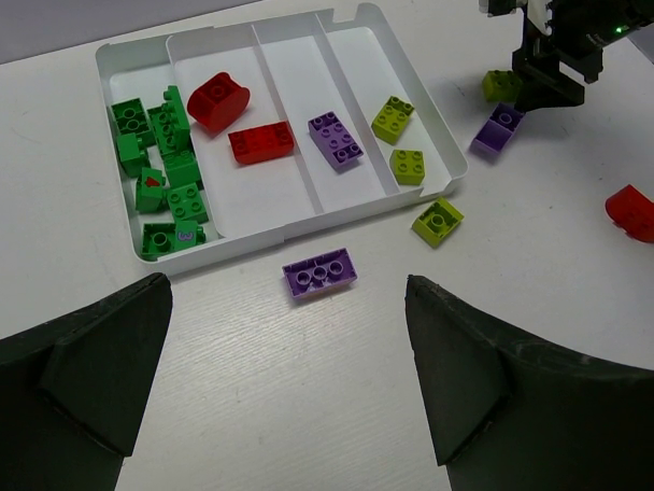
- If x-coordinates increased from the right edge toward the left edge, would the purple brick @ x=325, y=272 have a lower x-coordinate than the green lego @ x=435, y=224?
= no
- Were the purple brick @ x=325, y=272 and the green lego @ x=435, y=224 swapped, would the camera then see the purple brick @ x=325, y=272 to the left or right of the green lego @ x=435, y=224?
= right
